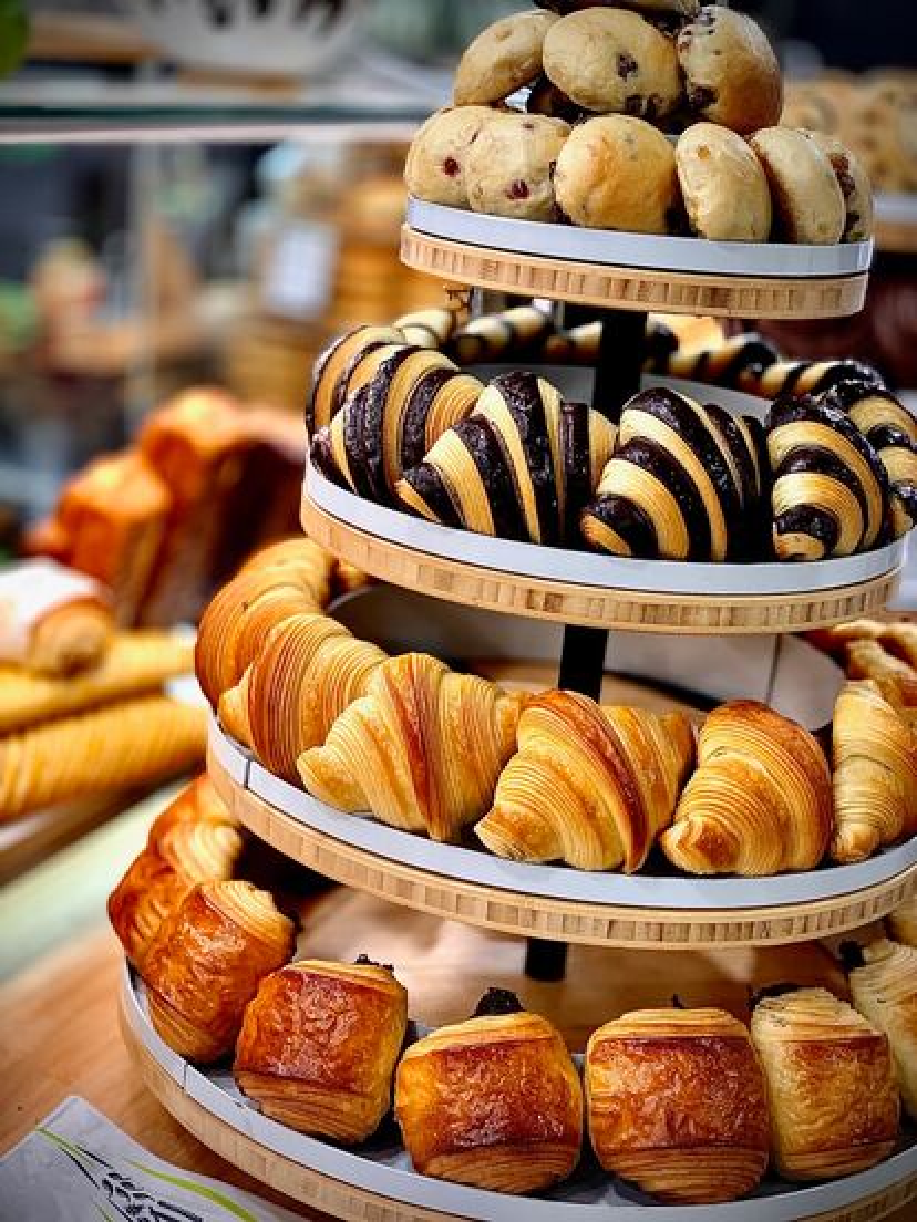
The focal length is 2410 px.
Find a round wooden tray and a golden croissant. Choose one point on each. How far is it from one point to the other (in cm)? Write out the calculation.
Round wooden tray: pixel (594, 574), depth ≈ 119.7 cm
Golden croissant: pixel (417, 749), depth ≈ 121.2 cm
Difference in the image plane ≈ 12.4 cm
Depth difference = 121.2 - 119.7 = 1.5 cm
Total distance = √(difference in the image plane² + depth difference²) = √(12.4² + 1.5²) = 12.5 cm
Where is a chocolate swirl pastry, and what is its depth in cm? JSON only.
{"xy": [512, 465], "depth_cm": 120.4}
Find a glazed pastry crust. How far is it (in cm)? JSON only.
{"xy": [678, 1103], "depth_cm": 121.6}
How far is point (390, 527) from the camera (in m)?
1.23
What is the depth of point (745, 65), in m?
1.25
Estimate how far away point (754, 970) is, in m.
1.48
